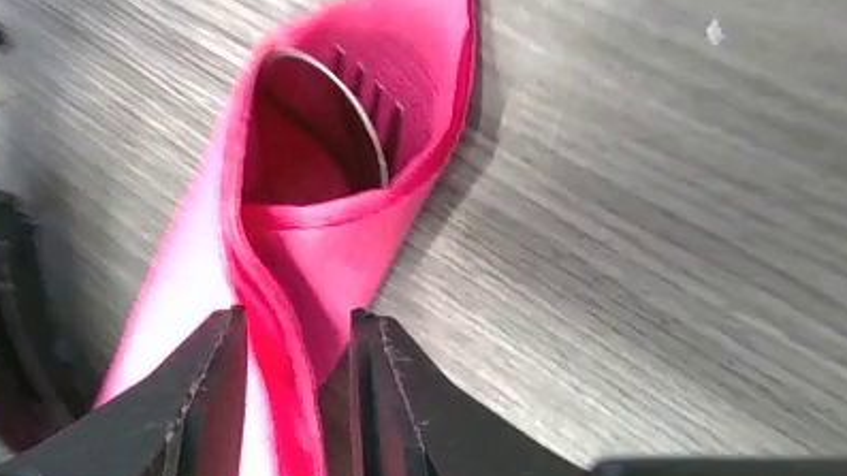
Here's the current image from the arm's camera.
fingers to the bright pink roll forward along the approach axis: 2.1 centimeters
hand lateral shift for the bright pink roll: Left by 0.5 centimeters
